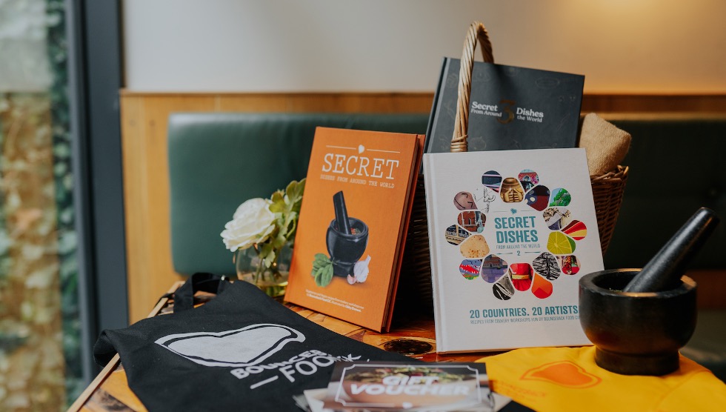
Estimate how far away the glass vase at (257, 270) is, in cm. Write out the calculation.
Opposite edges: (233, 260), (291, 260)
Real size ≈ 10.5 cm
Size in the image = 291 − 233 = 58 px
Focal length ≈ 560 px
Depth = focal length × real size / size in the image = 560 × 10.5 / 58 = 101.4 cm
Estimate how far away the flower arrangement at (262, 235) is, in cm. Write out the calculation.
Opposite edges: (298, 180), (256, 280)
Real size ≈ 19.1 cm
Size in the image = √((298 − 256)² + (280 − 180)²) = 108 px
Depth = focal length × real size / size in the image = 560 × 19.1 / 108 = 99.0 cm
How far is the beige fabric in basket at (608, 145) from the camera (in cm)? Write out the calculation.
Opposite edges: (593, 112), (593, 177)
Real size ≈ 10.8 cm
Size in the image = 177 − 112 = 65 px
Depth = focal length × real size / size in the image = 560 × 10.8 / 65 = 93.0 cm
